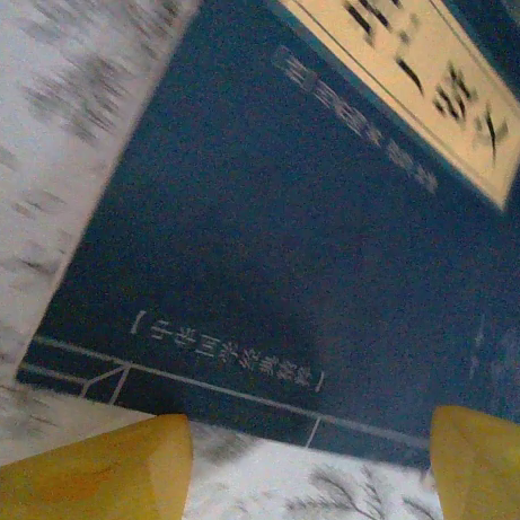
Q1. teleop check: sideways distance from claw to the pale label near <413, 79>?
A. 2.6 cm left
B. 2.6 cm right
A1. B

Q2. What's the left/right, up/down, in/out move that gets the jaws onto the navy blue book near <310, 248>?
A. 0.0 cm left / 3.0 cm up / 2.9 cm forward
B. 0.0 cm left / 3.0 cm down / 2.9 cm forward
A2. A

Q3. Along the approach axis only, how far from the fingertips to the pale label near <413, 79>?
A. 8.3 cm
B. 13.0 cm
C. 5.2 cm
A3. C

